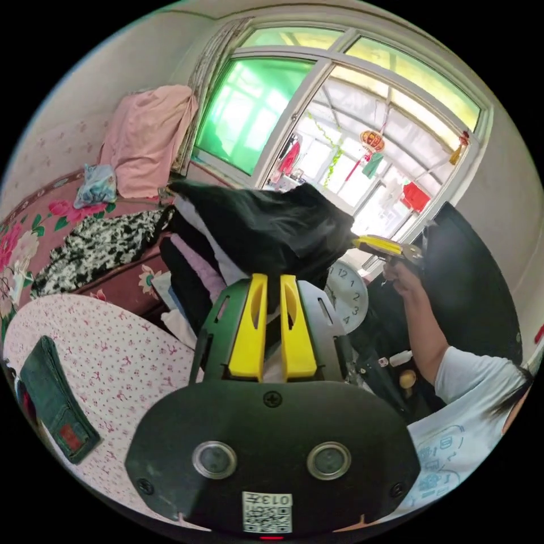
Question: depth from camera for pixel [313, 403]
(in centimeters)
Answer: 4.4 centimeters

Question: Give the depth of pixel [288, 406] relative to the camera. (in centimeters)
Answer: 4.4 centimeters

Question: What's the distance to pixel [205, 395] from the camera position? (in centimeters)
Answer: 4.5 centimeters

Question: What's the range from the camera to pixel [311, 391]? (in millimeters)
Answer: 48 millimeters

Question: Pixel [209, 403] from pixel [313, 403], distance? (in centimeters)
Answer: 3.6 centimeters

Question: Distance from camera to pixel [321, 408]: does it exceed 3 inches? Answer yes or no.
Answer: no

